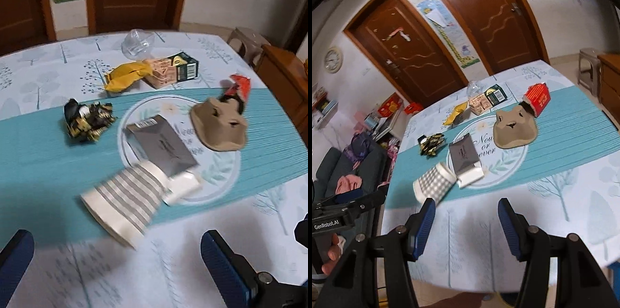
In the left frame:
Question: does the crumpled black-and-gold wrapper near (88, 119) sit closer to the lens than the tree-patterned worktop near (115, 302) does
(A) Yes
(B) No
Answer: (B)

Question: The grey-and-white striped paper cup near (122, 202) vs the point at (76, 177): is the first one farther from the camera?
(A) No
(B) Yes
Answer: (A)

Question: I want to know how far the point at (144, 282) is from the camera.
(A) 96.6 centimetres
(B) 22.1 centimetres
(C) 46.2 centimetres
Answer: (B)

Question: How much distance separates the camera from the brown moulded pulp tray near (219, 126)?
(A) 32.0 centimetres
(B) 16.4 centimetres
Answer: (A)

Question: Depth ordering question: the point at (52, 184) in front of the yellow wrapper near (126, 76) relative to the camera?
(A) No
(B) Yes
Answer: (B)

Question: Camera distance of the grey flat packet near (162, 143)?
(A) 29.9 centimetres
(B) 64.3 centimetres
(C) 138.3 centimetres
Answer: (A)

Question: Report the depth value at the point at (143, 20).
(A) 118.3 centimetres
(B) 193.5 centimetres
Answer: (B)

